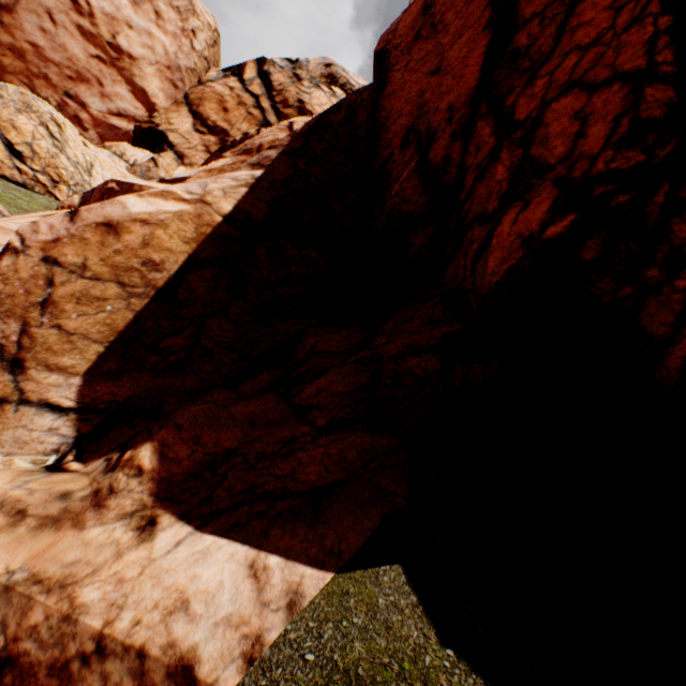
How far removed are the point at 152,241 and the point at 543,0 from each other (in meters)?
9.40

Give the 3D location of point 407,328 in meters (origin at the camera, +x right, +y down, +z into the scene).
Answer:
(1.21, -0.27, 6.41)

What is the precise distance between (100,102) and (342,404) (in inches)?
1394

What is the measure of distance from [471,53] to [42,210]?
19.5m

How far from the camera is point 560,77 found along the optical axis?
20.0 feet

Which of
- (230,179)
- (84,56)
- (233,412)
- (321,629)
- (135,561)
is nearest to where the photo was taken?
(321,629)

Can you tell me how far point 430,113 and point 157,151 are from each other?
95.8 feet

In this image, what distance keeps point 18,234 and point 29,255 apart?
74 cm

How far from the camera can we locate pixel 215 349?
25.3 ft

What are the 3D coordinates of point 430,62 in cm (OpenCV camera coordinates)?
(239, -766, 938)

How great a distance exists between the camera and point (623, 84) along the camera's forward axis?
5.17 meters

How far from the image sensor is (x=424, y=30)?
32.0ft

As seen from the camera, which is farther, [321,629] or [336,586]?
[336,586]

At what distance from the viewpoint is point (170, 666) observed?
3.45 meters

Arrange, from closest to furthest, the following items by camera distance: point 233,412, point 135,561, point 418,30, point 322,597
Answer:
1. point 322,597
2. point 135,561
3. point 233,412
4. point 418,30

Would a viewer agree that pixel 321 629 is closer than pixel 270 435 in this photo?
Yes

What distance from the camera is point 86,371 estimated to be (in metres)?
7.06

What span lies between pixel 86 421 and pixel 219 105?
110 feet

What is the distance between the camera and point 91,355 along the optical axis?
712 centimetres

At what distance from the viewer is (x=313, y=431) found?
16.8ft

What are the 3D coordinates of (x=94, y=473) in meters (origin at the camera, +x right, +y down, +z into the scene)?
(-3.99, 2.09, 5.52)

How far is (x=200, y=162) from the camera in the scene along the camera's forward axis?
29.1 metres

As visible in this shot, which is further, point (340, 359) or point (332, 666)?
point (340, 359)
